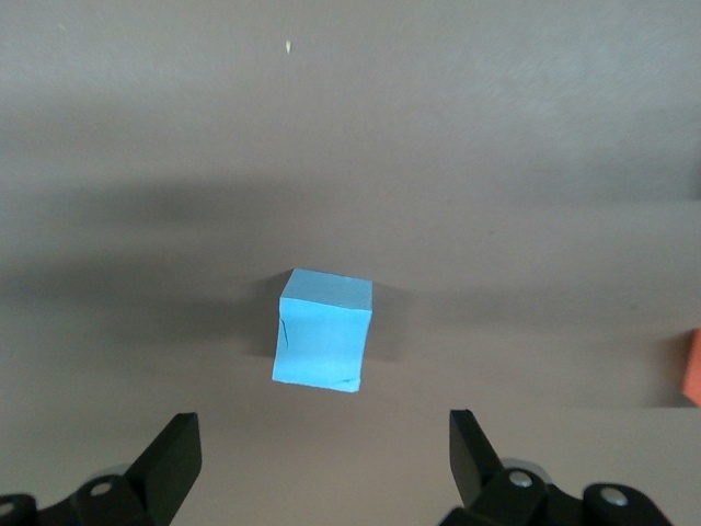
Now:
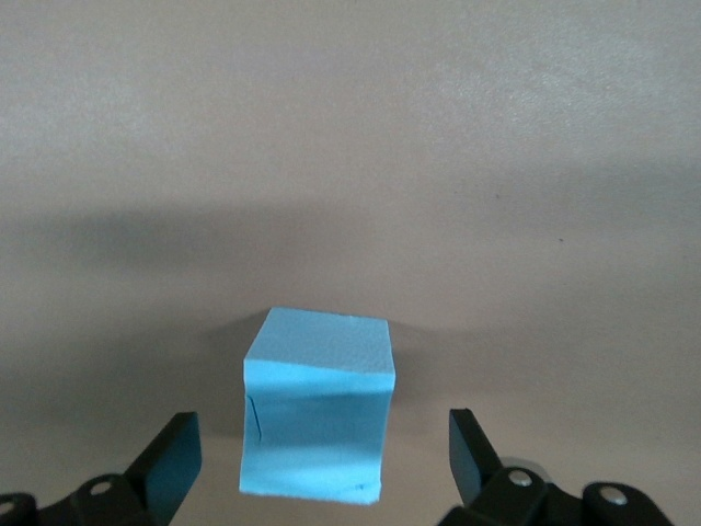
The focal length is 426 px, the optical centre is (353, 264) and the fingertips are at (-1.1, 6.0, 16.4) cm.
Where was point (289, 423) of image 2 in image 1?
[307, 336]
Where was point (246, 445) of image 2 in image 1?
[278, 350]
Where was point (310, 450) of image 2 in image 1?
[318, 352]
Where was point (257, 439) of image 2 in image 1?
[285, 347]
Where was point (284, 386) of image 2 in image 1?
[304, 314]
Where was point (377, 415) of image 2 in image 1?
[359, 335]
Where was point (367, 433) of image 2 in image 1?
[353, 346]
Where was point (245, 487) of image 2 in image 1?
[276, 378]
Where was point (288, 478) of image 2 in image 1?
[303, 373]
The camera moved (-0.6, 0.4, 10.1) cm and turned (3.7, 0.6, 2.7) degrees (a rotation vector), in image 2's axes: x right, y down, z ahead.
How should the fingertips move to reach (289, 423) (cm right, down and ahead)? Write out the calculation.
In image 1: (307, 336)
Lens distortion: small
Without the rotation = (307, 336) rotated by (-3.7, -0.6, -2.7) degrees = (306, 367)
Parallax in y = 367 - 423 = -56 px
Pixels from centre = 367 - 264 = 103 px
Depth = (focal length · move down - pixels from centre · move ahead) / parallax = (426 · 0.4 - 103 · 10.1) / (-56) = (170.4 - 1040.3) / (-56) = -869.9 / (-56) = 15.5 cm
Right of the camera = (x - centre x) · depth / focal length = (289 - 353) · 15.5 / 426 = -2.3 cm
Down from the camera = (y - centre y) · depth / focal length = (423 - 264) · 15.5 / 426 = 5.8 cm
Offset = (right, down, depth) - fingertips = (-2.3, 5.8, 15.5) - (-1.1, 6.0, 16.4) = (-1.2, -0.2, -0.9) cm
Is that point where the fingertips would close? yes
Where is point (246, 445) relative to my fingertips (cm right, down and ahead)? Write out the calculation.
In image 1: (278, 350)
Lens distortion: small
Without the rotation = (278, 350) rotated by (-3.7, -0.6, -2.7) degrees = (277, 383)
Parallax in y = 383 - 445 = -62 px
Pixels from centre = 383 - 264 = 119 px
Depth = (focal length · move down - pixels from centre · move ahead) / parallax = (426 · 0.4 - 119 · 10.1) / (-62) = (170.4 - 1201.9) / (-62) = -1031.5 / (-62) = 16.6 cm
Right of the camera = (x - centre x) · depth / focal length = (246 - 353) · 16.6 / 426 = -4.2 cm
Down from the camera = (y - centre y) · depth / focal length = (445 - 264) · 16.6 / 426 = 7.1 cm
Offset = (right, down, depth) - fingertips = (-4.2, 7.1, 16.6) - (-1.1, 6.0, 16.4) = (-3.1, 1.1, 0.2) cm
Is that point where the fingertips would close? maybe
